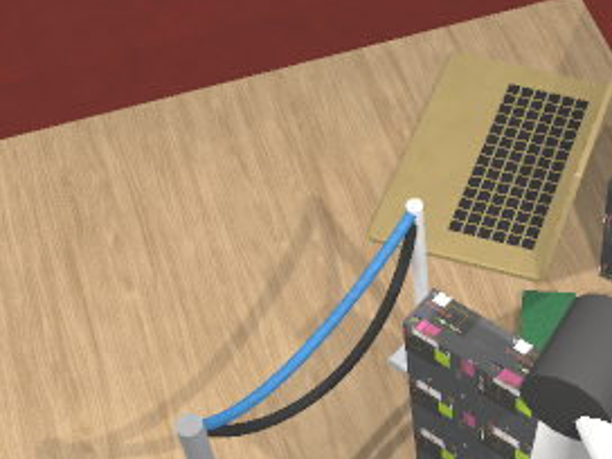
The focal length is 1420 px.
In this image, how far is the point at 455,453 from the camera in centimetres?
150.2

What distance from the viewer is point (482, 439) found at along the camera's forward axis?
1.434 meters

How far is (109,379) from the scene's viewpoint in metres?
1.709

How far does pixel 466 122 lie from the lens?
1889mm

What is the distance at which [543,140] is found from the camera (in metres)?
1.854

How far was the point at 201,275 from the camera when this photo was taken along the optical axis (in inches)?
70.53

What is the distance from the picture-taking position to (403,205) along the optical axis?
5.943ft
